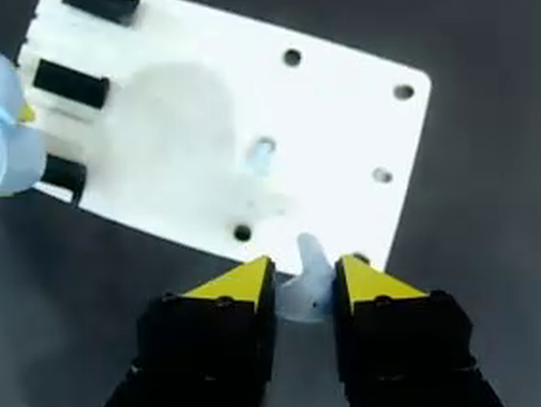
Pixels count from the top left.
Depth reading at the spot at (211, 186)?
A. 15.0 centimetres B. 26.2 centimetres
B
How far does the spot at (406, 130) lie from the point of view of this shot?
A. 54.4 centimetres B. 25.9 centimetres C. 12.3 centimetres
B
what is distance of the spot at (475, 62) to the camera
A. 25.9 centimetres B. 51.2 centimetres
A
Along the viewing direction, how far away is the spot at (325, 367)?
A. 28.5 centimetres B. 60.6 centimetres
A
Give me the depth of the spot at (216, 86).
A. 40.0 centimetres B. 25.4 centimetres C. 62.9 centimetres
B
